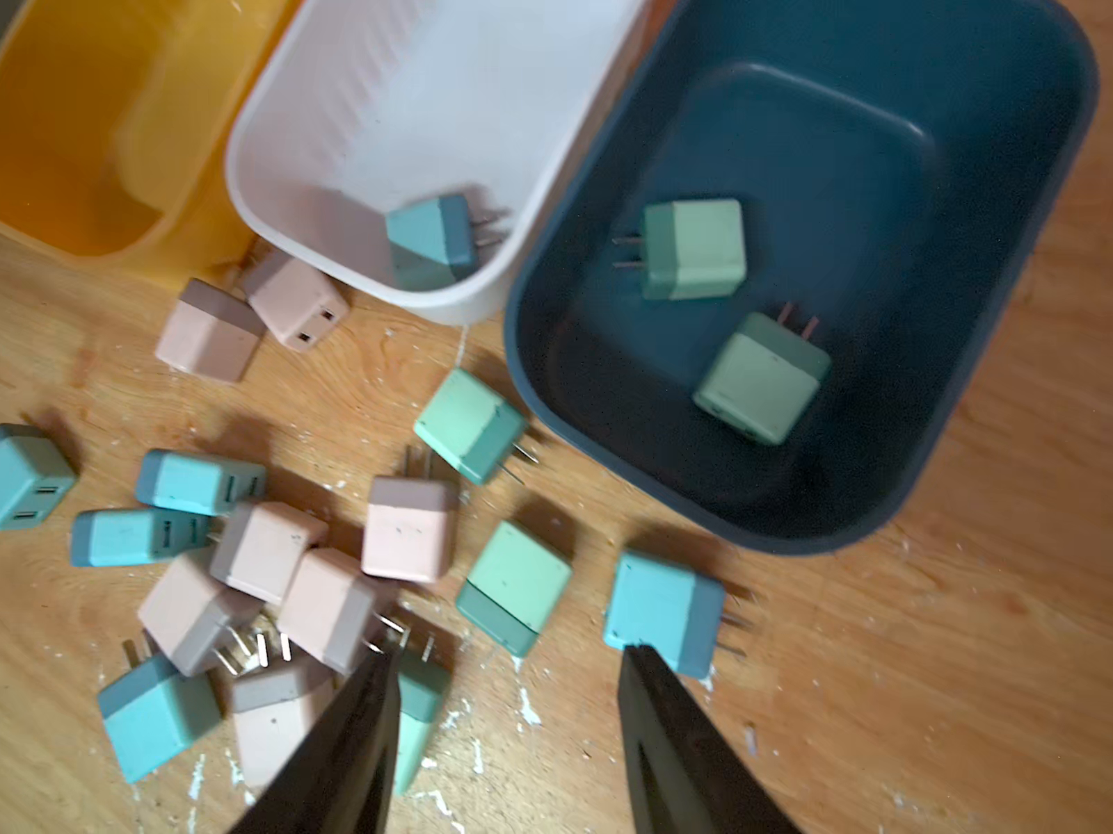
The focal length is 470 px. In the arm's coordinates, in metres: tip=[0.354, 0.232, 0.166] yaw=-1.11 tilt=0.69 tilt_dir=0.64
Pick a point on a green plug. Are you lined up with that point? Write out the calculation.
Green plug: pixel (516, 578)
Where the gripper would land, going straight down: (549, 587)
Offset right in the image ≈ -0.015 m
Offset up in the image ≈ 0.003 m
Image right, in the arm's axes = (cos(yaw), sin(yaw)) = (cos(-1.11), sin(-1.11)) = (0.445, -0.896)
Image up, in the arm's axes = (-sin(yaw), cos(yaw)) = (0.896, 0.445)
Move = offset right × image right + offset up × image up = -0.015 × (0.445, -0.896) + 0.003 × (0.896, 0.445) = (-0.004, 0.015) m
Goal = tip + move = (0.354, 0.232) + (-0.004, 0.015) = (0.350, 0.247) m
Distance to move = √((-0.004)² + 0.015²) = 0.016 m
Lined up (within 0.02 m)? 0.016 < 0.02, so yes
